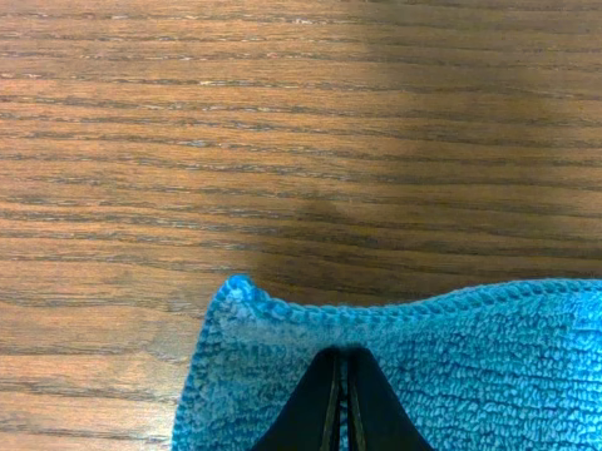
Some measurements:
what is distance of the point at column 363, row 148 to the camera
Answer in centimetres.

Approximately 10.4 cm.

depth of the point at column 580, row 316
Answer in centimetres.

About 9.1 cm from the camera.

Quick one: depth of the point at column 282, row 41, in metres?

Around 0.109 m.

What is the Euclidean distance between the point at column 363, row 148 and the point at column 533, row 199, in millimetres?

~45 mm

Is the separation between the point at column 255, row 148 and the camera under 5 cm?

No.

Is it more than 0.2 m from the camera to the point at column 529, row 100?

No.

